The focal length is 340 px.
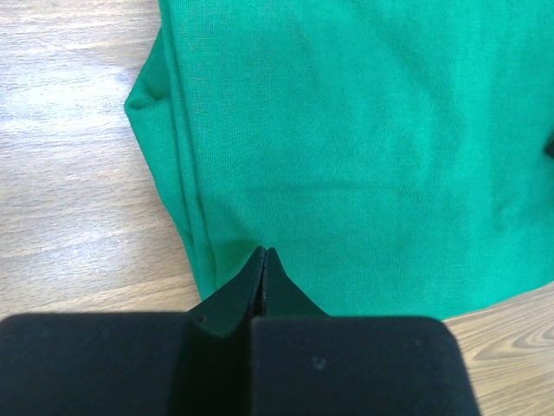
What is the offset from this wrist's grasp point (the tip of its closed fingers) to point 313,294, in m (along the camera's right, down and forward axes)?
(0.024, 0.023, 0.023)

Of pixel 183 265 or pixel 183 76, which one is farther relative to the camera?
pixel 183 265

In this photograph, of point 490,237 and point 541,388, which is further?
point 541,388

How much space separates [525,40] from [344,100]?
3.97 inches

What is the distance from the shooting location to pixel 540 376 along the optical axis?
0.282m

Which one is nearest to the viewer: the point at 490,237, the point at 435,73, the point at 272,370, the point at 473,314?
the point at 272,370

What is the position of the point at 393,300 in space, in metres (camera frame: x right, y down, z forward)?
(0.064, 0.050, 0.190)

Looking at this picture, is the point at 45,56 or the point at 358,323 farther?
the point at 45,56

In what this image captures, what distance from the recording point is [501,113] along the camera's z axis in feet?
0.577

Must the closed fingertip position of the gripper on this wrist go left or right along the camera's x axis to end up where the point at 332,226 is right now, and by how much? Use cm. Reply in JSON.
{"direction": "right", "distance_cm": 3.2}

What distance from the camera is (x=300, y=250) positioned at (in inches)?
6.46

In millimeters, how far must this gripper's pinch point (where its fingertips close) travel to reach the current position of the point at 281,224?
17

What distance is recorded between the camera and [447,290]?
0.201 m

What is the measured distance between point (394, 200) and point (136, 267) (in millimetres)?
132

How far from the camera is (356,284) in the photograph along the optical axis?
17.9cm

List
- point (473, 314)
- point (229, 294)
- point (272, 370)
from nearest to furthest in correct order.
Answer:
point (272, 370), point (229, 294), point (473, 314)

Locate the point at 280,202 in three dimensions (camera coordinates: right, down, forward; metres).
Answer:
(0.000, -0.004, 0.154)

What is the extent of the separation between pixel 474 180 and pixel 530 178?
0.038 metres

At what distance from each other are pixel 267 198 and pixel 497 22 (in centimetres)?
13.7

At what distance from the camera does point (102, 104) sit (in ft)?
0.458

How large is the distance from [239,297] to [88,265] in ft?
0.341

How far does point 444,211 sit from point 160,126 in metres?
0.150

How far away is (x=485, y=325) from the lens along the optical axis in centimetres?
24.3

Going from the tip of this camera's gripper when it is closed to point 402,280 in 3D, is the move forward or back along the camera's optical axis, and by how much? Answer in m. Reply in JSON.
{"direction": "forward", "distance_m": 0.039}

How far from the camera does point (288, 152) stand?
148 mm

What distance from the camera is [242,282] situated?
102mm

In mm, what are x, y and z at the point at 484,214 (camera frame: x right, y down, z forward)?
(117, 1, 192)
